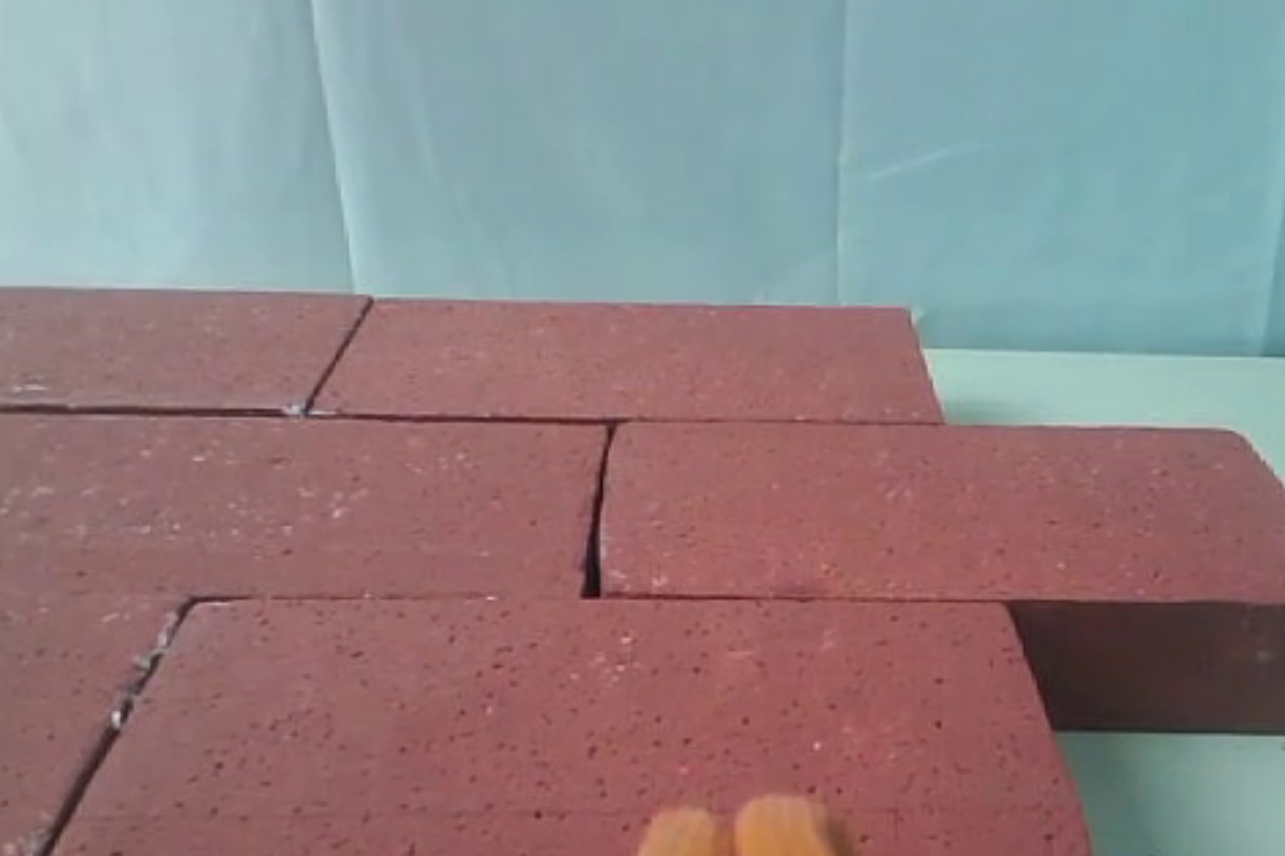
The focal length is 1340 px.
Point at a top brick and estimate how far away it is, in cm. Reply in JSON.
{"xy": [426, 358], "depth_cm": 54.0}
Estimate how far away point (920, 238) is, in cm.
66.0
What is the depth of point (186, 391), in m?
0.504
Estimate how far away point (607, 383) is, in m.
0.525
